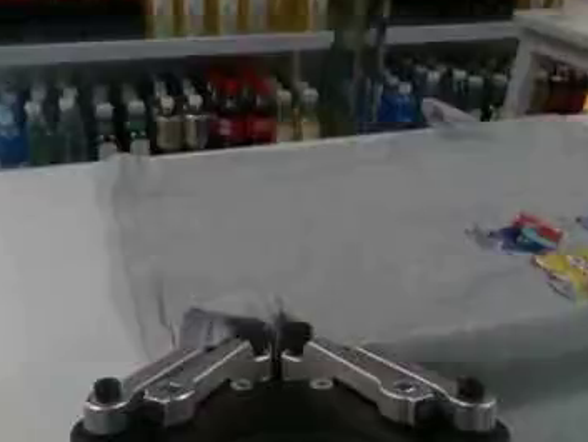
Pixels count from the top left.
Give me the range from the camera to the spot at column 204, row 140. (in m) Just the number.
1.315
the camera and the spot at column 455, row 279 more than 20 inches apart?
nope
